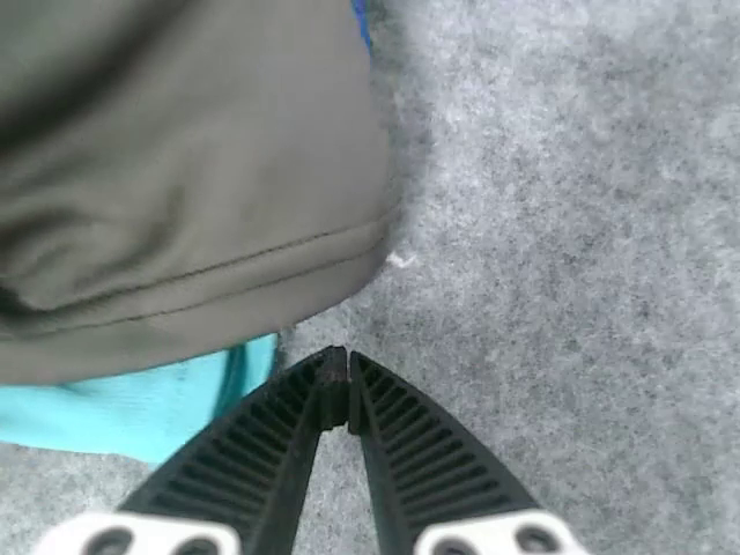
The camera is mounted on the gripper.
I want to know how far the surface at (x=207, y=172) is from the camera.
[A] 1.6 inches
[B] 9.0 inches
[C] 5.0 inches
[D] 2.8 inches
C
Need depth of the surface at (x=337, y=436) from the camera.
[A] 5.4 inches
[B] 10.5 inches
A
Which object, the surface at (x=352, y=449) or the surface at (x=259, y=434), has more distance to the camera?
[A] the surface at (x=259, y=434)
[B] the surface at (x=352, y=449)
B
Let me know the depth of the surface at (x=258, y=128).
[A] 8.8 inches
[B] 5.1 inches
[C] 2.9 inches
B
What is the depth value of the surface at (x=650, y=191)?
[A] 5.5 inches
[B] 49.7 inches
[C] 11.4 inches
[D] 23.8 inches
A
